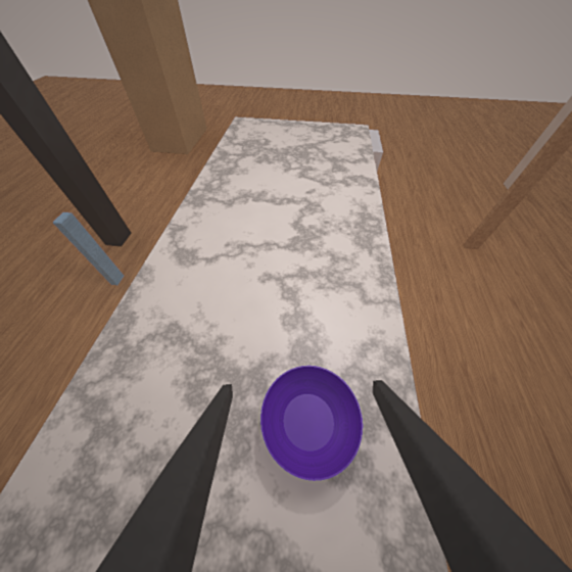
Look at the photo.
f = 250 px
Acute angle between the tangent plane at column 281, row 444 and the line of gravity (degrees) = 41
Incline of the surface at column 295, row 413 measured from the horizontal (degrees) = 0
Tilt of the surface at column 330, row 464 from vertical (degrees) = 34
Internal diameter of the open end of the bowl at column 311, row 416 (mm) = 126
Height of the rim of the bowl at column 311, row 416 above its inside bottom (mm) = 41
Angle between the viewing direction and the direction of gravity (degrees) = 36
